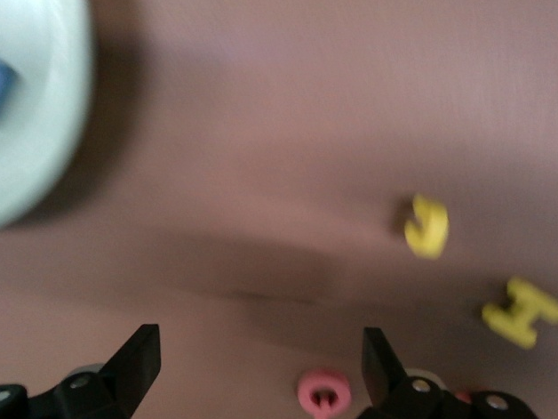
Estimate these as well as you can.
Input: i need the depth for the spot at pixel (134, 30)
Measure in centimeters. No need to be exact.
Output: 15 cm.
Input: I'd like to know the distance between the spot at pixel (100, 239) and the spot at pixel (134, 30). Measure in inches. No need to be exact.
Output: 4 in.
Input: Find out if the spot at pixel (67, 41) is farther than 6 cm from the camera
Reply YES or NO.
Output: YES.
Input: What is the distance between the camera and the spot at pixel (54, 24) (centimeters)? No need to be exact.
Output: 15 cm.
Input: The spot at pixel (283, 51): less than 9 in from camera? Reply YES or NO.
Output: YES.
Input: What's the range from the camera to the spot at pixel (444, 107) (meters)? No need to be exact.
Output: 0.16 m.
